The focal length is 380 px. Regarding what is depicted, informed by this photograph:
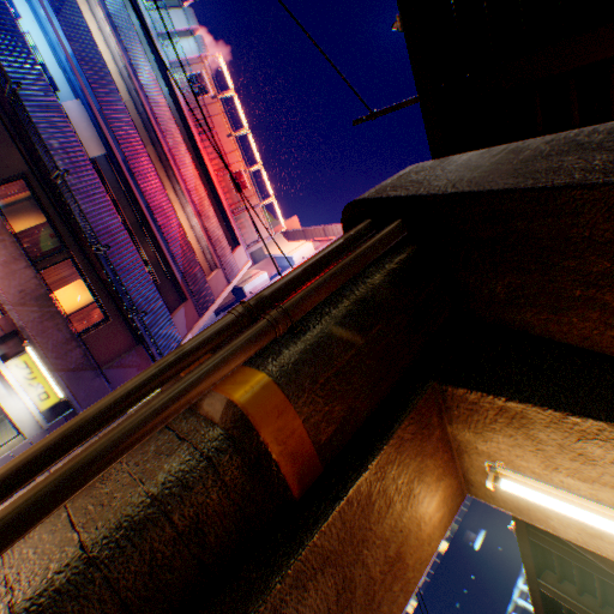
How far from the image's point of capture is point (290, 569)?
2.56 m

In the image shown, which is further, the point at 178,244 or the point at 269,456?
the point at 178,244

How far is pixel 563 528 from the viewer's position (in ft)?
11.8

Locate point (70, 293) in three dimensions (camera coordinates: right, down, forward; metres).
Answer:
(-8.97, -0.54, 13.92)

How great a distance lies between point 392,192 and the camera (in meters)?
4.58

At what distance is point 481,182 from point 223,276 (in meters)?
18.3

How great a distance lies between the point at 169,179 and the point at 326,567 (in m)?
20.1

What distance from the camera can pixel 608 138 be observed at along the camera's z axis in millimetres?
3527

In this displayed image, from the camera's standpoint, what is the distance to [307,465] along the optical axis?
3049 mm

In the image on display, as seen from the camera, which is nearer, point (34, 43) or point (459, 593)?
point (34, 43)

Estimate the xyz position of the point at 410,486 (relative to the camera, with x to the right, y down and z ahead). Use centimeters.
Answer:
(88, 154, 349)

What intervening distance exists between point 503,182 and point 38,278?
1308cm

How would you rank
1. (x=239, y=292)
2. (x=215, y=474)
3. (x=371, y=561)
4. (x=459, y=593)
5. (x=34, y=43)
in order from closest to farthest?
(x=215, y=474)
(x=371, y=561)
(x=34, y=43)
(x=239, y=292)
(x=459, y=593)

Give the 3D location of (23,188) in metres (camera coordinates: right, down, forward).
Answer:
(-9.77, -4.07, 12.39)

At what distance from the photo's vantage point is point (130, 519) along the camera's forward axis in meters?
2.32

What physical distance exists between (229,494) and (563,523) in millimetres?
2937

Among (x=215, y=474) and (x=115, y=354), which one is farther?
(x=115, y=354)

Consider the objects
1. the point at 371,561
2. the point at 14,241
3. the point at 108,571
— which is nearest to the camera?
the point at 108,571

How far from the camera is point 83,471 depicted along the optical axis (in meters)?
2.30

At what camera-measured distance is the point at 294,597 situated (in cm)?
259

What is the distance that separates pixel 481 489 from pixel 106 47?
22.0 meters

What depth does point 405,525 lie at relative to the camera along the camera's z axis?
3.48m

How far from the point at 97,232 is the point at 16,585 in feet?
42.3
